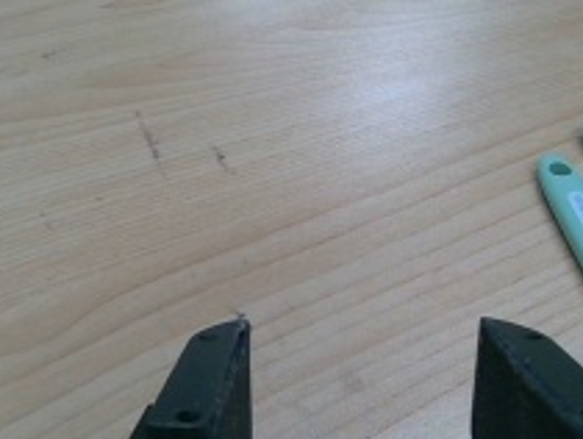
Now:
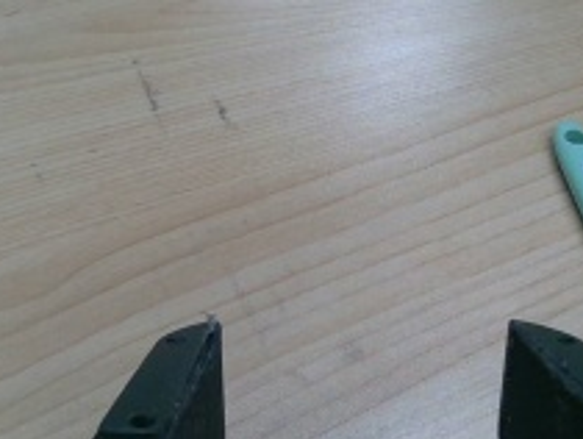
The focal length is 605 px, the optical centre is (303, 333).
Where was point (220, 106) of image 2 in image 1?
[219, 153]
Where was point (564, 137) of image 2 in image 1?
[549, 169]
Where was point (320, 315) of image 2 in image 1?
[320, 348]
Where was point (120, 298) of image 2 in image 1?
[127, 338]
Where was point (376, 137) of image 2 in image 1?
[368, 176]
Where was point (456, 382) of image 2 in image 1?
[453, 408]
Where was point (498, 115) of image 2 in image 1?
[484, 150]
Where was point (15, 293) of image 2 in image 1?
[27, 336]
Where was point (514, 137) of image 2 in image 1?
[501, 171]
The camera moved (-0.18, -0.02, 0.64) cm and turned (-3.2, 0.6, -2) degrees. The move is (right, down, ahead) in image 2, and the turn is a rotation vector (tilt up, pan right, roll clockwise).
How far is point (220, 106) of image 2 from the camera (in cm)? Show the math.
Match in image 1: (219, 153)
Lens distortion: small
Without the rotation = (219, 153) rotated by (3.2, -0.6, 2) degrees = (218, 112)
Parallax in y = 112 - 106 = 6 px, too small to triangulate
Depth ≈ 20.8 cm
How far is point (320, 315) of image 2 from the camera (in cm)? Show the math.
Match in image 1: (320, 348)
Lens distortion: small
Without the rotation = (320, 348) rotated by (3.2, -0.6, 2) degrees = (314, 315)
Parallax in x = 314 - 320 = -6 px, too small to triangulate
Depth ≈ 16.6 cm
